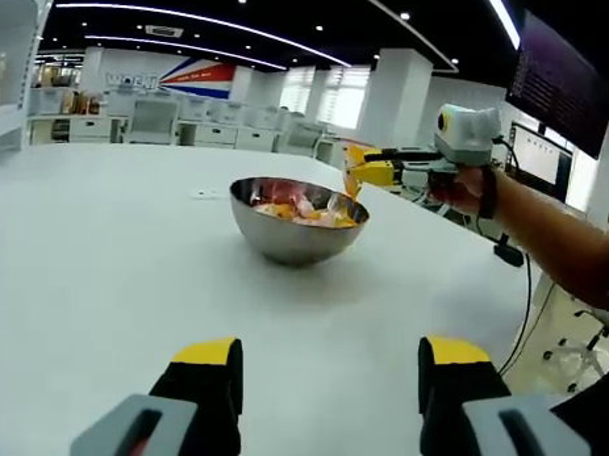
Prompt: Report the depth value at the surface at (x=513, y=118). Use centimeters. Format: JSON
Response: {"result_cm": 345}

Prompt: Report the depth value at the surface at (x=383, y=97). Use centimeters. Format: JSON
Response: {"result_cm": 408}

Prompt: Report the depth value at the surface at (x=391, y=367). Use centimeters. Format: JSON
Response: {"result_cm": 24}

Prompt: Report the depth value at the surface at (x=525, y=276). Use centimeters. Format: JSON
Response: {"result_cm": 50}

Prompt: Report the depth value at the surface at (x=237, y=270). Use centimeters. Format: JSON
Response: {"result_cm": 35}

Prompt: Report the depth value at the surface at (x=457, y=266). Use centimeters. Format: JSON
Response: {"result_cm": 50}

